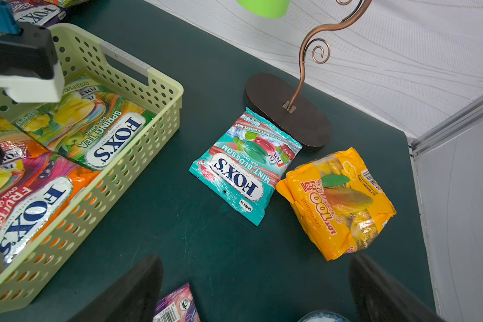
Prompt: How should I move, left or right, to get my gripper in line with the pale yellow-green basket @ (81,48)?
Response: Left.

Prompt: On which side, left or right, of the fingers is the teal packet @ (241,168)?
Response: Left.

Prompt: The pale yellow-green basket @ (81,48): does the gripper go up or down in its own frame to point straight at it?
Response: Up.

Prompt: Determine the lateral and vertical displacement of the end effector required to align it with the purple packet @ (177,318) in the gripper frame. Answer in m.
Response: 0.09 meters left and 0.17 meters down.

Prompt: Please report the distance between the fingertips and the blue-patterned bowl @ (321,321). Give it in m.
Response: Approx. 0.22 meters.

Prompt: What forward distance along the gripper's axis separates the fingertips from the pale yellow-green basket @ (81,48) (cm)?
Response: Approx. 28 centimeters.

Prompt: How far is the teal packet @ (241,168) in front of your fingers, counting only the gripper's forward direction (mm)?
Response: Approx. 227 millimeters.

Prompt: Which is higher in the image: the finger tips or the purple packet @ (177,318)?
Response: The finger tips.

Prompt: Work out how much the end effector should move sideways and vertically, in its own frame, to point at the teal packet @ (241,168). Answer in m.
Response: 0.02 meters left and 0.08 meters down.

